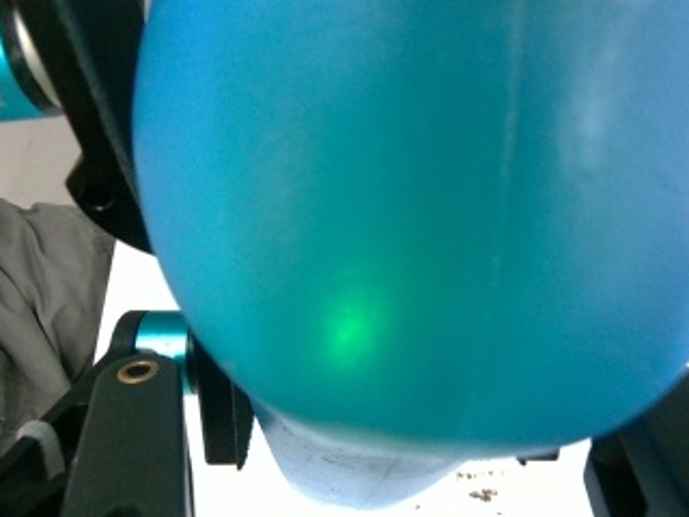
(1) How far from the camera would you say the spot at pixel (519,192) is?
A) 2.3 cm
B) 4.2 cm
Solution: B
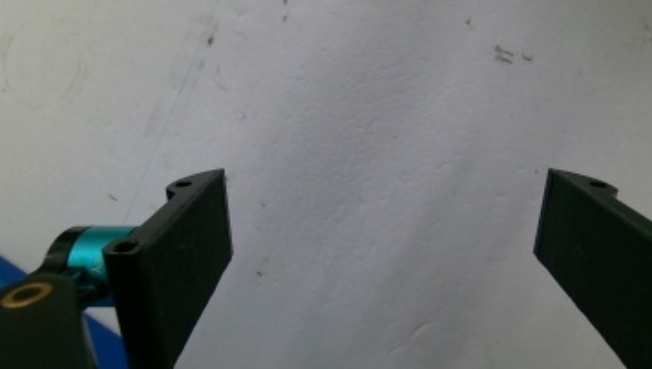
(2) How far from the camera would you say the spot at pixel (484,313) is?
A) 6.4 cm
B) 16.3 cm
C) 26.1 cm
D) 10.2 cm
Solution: B
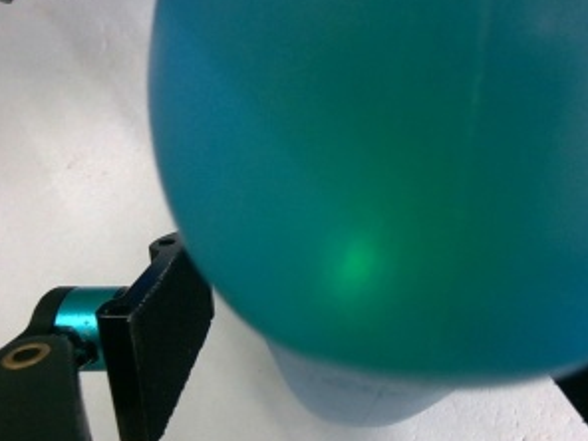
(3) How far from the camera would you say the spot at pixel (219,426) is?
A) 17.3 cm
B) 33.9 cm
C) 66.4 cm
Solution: A
